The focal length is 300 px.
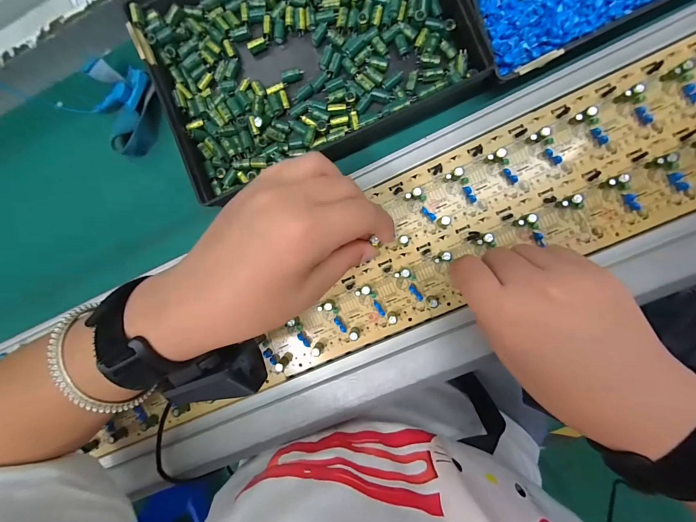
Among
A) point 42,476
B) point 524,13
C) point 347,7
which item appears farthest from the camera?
point 347,7

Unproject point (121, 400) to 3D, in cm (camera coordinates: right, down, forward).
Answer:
(-14.3, 8.8, 19.1)

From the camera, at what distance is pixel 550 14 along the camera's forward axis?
0.677ft

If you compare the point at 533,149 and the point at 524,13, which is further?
the point at 533,149

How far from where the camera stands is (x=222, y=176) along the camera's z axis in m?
0.24

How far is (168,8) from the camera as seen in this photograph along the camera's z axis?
0.24 m

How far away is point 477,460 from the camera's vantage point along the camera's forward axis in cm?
25.6

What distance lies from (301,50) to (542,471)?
1.773 feet

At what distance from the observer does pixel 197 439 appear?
0.911 ft

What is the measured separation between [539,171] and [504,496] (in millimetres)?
250

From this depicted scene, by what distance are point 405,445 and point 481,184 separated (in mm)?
223

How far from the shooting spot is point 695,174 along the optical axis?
229 mm

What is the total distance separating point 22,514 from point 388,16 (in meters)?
0.39

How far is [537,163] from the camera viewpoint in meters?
0.24

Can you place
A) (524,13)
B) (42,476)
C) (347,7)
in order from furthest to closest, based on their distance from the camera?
(347,7), (524,13), (42,476)

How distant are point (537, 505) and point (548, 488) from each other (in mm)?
200

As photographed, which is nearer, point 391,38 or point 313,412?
point 391,38

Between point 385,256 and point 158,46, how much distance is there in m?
0.25

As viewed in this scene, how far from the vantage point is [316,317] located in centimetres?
26.6

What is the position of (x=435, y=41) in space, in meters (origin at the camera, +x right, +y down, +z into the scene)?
(0.065, -0.164, 0.225)

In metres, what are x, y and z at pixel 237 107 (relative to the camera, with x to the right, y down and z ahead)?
(-0.087, -0.120, 0.236)

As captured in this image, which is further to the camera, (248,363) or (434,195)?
(434,195)

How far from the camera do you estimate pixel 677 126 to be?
0.23 meters
